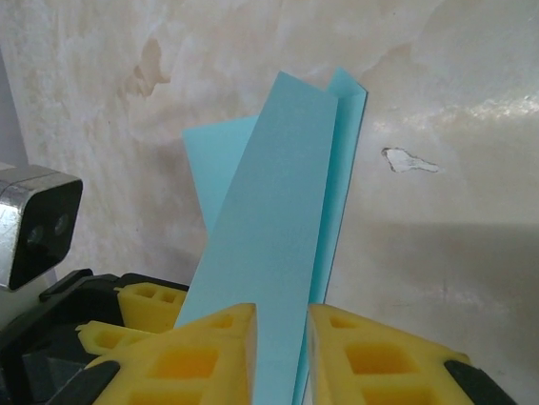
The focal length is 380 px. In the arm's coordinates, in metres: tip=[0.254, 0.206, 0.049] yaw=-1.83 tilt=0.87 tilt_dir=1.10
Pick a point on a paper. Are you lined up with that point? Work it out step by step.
Paper: pixel (268, 252)
Spot straight below the gripper: (378, 267)
Offset right in the picture ≈ -0.023 m
Offset up in the picture ≈ 0.005 m
Picture right, in the arm's axes = (cos(yaw), sin(yaw)) = (cos(-1.83), sin(-1.83)) = (-0.256, -0.967)
Picture up, in the arm's axes = (-sin(yaw), cos(yaw)) = (0.967, -0.256)
Move = offset right * picture right + offset up * picture up = -0.023 * (-0.256, -0.967) + 0.005 * (0.967, -0.256) = (0.011, 0.021) m
New position = tip + move = (0.254, 0.206) + (0.011, 0.021) = (0.265, 0.227) m
Distance to move = sqrt(0.011^2 + 0.021^2) = 0.024 m
Lined up (within 0.02 m)? 0.024 >= 0.02, so no
